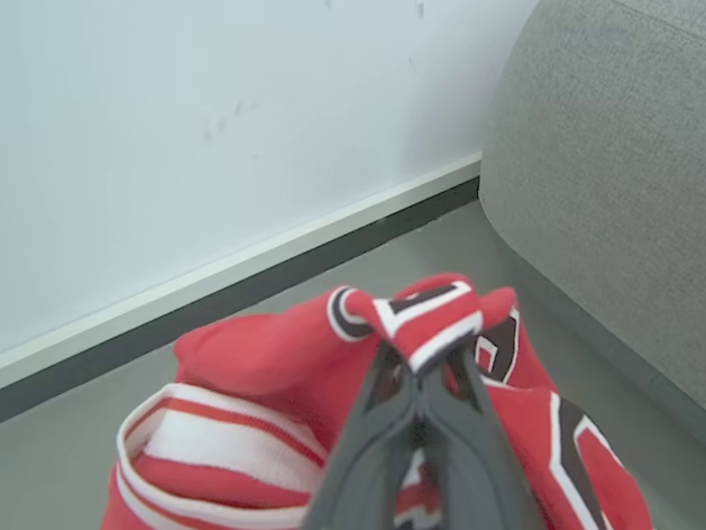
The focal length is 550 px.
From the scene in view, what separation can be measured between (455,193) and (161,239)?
0.332 m

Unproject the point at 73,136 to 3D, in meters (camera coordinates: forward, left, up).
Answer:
(0.398, 0.189, 0.087)

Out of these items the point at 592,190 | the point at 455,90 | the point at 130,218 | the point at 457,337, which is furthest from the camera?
the point at 455,90

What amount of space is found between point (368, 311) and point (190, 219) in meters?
0.405

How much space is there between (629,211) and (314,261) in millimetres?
324

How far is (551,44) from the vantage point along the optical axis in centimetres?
38.0

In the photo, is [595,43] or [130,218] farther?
[130,218]

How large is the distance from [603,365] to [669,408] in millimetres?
116

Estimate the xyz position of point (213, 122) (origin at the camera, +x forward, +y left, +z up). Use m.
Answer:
(0.447, 0.106, 0.110)

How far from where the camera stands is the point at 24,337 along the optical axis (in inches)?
18.07

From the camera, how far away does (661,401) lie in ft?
1.290

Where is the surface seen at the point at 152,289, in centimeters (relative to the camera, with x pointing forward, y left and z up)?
(50.0, 17.5, -2.2)

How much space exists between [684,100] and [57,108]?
39.7 centimetres

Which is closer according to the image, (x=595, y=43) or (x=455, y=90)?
(x=595, y=43)

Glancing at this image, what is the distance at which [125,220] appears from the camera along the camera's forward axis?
17.83 inches

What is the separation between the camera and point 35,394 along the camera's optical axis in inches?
19.23

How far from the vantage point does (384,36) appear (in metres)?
0.484

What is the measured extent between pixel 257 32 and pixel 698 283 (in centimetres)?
35.9

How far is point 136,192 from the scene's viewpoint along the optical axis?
444 millimetres

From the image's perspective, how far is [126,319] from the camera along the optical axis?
0.489m

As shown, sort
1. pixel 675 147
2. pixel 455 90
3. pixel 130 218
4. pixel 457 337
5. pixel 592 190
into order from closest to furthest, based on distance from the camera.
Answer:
pixel 457 337 → pixel 675 147 → pixel 592 190 → pixel 130 218 → pixel 455 90

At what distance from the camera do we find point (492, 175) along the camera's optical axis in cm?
46.2
